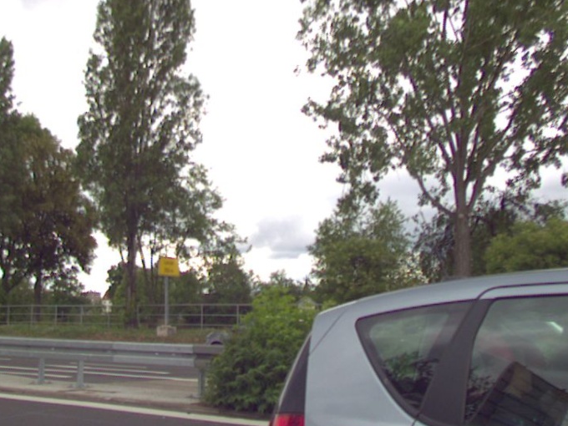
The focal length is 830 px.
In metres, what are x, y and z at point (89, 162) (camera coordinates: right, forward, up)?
(-8.64, 36.52, 2.20)

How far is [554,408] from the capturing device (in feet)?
12.1

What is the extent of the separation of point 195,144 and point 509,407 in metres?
35.1

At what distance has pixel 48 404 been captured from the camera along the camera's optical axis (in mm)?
11684

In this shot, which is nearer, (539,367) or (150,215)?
(539,367)

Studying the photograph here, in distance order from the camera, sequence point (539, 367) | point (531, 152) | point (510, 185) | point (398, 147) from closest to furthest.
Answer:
point (539, 367), point (531, 152), point (398, 147), point (510, 185)

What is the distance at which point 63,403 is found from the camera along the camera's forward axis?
1164 centimetres

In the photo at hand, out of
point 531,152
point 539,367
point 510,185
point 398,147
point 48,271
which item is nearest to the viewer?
point 539,367

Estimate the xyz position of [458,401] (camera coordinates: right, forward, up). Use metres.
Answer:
(0.81, 3.97, -0.86)

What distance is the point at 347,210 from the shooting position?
122 ft

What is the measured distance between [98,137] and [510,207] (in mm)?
18239

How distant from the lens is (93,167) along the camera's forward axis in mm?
36591

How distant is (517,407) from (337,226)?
40.6 m

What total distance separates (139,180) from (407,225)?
14.6 meters

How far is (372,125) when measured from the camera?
3648 centimetres

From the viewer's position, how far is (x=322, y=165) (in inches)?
1215

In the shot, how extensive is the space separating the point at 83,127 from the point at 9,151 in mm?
9418

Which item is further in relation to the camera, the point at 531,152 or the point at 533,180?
the point at 533,180

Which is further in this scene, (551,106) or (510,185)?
(510,185)

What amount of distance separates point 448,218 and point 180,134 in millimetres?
12758

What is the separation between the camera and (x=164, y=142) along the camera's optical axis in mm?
36816

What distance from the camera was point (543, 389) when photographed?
375cm

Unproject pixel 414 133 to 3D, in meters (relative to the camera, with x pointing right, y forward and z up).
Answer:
(5.20, 35.33, 3.11)
